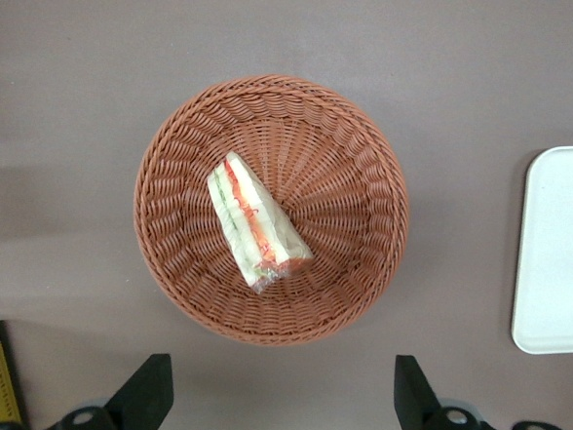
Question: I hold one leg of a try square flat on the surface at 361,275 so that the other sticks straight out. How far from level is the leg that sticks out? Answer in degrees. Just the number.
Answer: 27

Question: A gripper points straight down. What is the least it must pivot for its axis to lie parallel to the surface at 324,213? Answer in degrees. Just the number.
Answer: 86

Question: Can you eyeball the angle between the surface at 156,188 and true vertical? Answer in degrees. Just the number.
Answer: 29

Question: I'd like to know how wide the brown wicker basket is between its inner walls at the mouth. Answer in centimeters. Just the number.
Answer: 27.2

